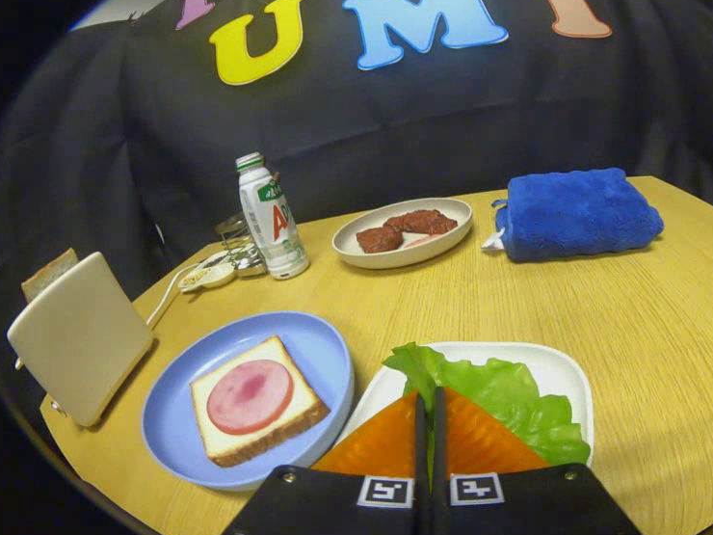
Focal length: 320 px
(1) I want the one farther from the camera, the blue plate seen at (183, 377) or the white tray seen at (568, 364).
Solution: The blue plate
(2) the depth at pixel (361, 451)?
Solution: 9.0 cm
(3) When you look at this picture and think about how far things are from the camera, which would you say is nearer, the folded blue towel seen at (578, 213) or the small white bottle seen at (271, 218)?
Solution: The folded blue towel
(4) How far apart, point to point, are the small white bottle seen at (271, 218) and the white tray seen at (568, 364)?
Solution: 39.6 cm
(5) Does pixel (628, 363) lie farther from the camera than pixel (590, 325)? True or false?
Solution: False
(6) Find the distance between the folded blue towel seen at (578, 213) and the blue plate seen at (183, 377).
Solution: 44.1 cm
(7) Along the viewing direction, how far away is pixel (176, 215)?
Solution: 95.7 cm
